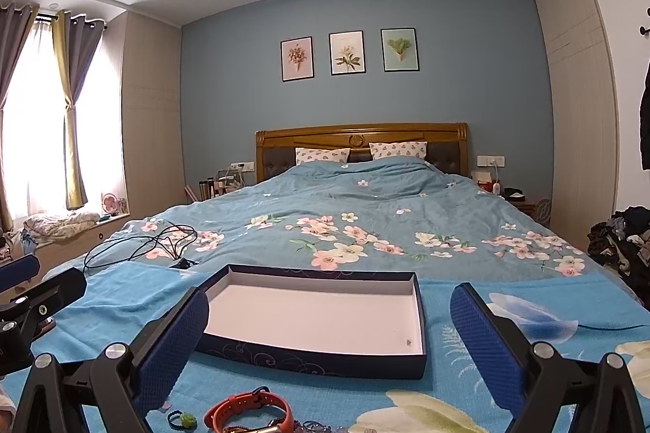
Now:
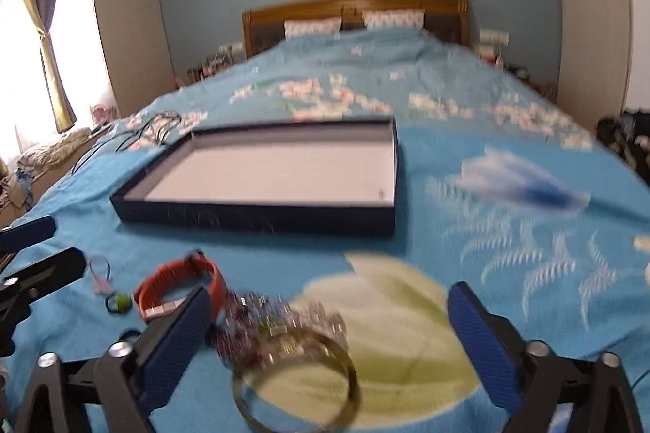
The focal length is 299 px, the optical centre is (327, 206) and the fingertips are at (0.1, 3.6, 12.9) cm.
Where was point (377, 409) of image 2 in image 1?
out of view
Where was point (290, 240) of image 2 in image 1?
[339, 381]
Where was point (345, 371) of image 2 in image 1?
out of view
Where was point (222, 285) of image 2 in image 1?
[291, 418]
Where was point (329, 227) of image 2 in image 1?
[371, 371]
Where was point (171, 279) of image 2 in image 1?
[237, 408]
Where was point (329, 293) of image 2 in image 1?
[378, 421]
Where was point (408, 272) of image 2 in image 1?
[436, 404]
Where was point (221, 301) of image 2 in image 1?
[292, 430]
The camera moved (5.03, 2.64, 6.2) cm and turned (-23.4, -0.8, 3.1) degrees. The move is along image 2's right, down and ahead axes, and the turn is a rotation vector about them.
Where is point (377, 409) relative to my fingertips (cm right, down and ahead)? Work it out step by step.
Match in image 1: out of view, so can't triangulate
Depth ≈ 11.9 cm
Right of the camera ≈ 2.4 cm
Down from the camera ≈ 9.9 cm
Offset = (right, down, depth) - fingertips = (2.4, 9.9, 11.9) - (0.1, 3.6, 12.9) = (2.3, 6.3, -1.0) cm
Would the fingertips close on that exact spot? no
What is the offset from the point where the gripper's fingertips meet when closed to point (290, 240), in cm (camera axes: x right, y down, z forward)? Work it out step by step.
Match in image 1: (339, 381)
Lens distortion: noticeable, but triangulation still works here
With the camera's turn undone = (339, 381) rotated by (23.4, 0.8, -3.1) degrees = (347, 242)
Parallax in x = 347 - 290 = 57 px
Pixels from centre = 347 - 327 = 20 px
Depth = (focal length * move right - pixels from centre * move ahead) / parallax = (299 * 5.03 - 20 * 6.2) / 57 = (1503.97 - 124) / 57 = 1379.97 / 57 = 24.2 cm
Right of the camera = (x - centre x) * depth / focal length = (290 - 327) * 24.2 / 299 = -3.0 cm
Down from the camera = (y - centre y) * depth / focal length = (240 - 206) * 24.2 / 299 = 2.8 cm
Offset = (right, down, depth) - fingertips = (-3.0, 2.8, 24.2) - (0.1, 3.6, 12.9) = (-3.1, -0.8, 11.3) cm
Would the fingertips close on that exact spot? no
